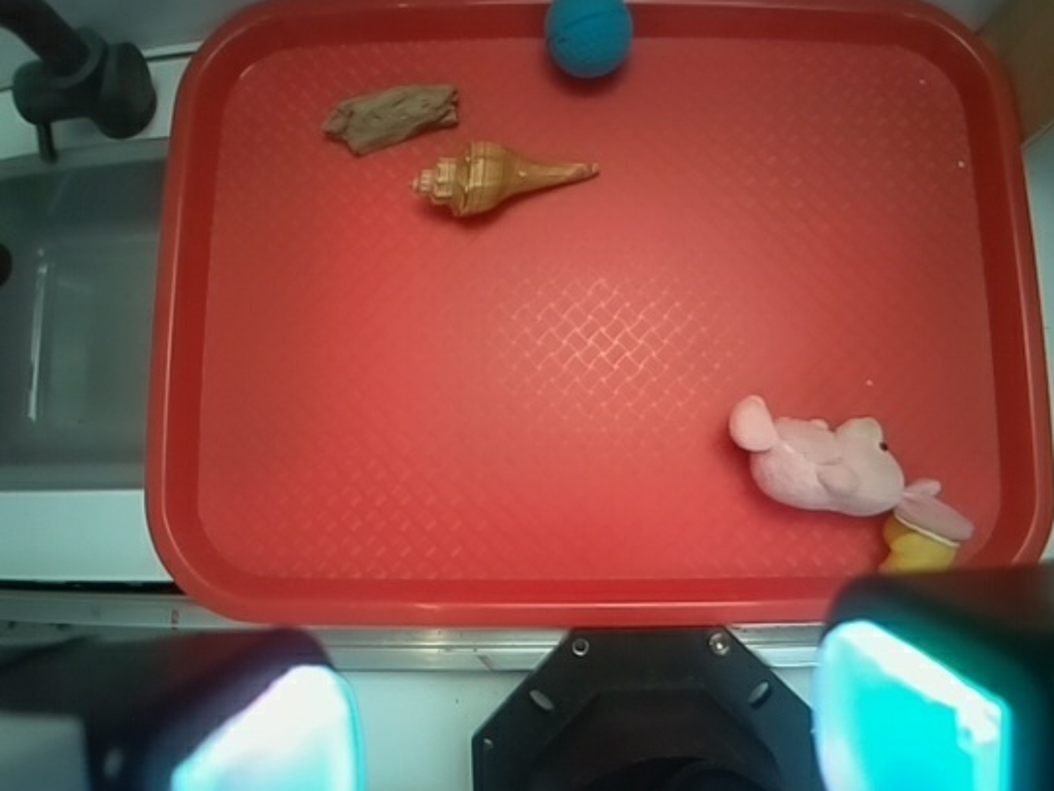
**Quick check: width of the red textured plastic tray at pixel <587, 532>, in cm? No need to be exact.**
27 cm

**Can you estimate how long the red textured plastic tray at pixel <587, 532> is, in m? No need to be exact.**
0.44 m

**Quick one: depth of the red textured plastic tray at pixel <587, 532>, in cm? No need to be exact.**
31 cm

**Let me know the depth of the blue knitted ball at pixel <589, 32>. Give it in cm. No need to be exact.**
31 cm

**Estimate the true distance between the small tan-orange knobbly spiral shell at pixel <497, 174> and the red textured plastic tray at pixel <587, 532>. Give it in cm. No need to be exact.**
18 cm

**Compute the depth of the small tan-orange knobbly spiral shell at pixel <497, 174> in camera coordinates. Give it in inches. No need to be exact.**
12 in

